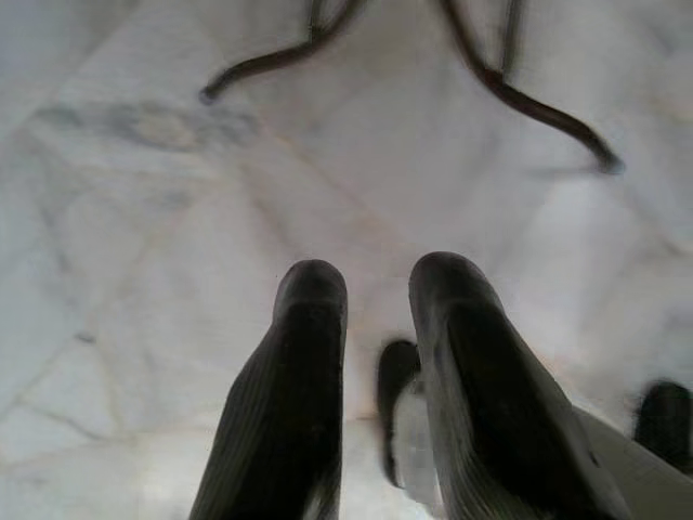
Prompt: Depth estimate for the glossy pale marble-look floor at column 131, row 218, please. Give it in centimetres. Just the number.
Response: 69.9

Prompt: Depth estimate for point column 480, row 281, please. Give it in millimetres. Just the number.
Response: 90

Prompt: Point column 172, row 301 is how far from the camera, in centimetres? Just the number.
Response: 67.0

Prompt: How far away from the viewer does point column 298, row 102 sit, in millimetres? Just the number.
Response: 727

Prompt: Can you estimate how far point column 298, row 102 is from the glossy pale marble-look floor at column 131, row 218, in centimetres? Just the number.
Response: 32.4

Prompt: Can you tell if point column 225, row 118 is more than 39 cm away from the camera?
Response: yes

